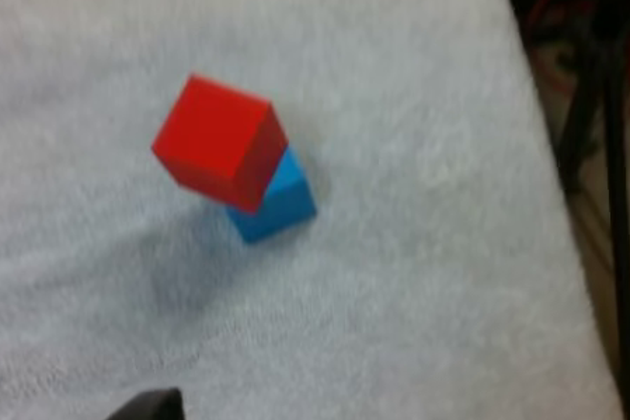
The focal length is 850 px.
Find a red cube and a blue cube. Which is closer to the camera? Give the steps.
Red cube: pixel (220, 142), depth ≈ 36.4 cm
Blue cube: pixel (286, 205), depth ≈ 41.6 cm
Compare the depths: 36.4 < 41.6
Closer to the camera: red cube
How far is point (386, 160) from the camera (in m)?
0.449
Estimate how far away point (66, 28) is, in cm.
48.2
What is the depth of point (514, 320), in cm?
41.5
